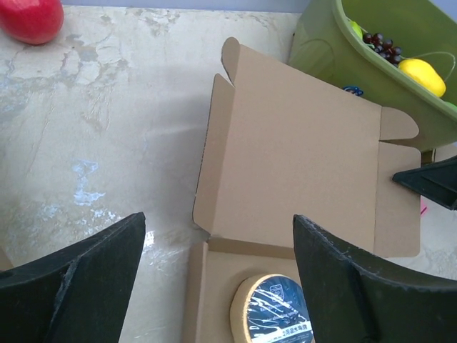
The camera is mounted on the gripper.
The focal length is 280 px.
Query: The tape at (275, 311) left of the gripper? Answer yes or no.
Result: No.
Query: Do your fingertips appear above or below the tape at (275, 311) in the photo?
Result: Above.
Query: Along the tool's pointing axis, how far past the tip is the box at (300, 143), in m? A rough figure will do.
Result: About 0.20 m.
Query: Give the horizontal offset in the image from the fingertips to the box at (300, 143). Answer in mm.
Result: 99 mm right.
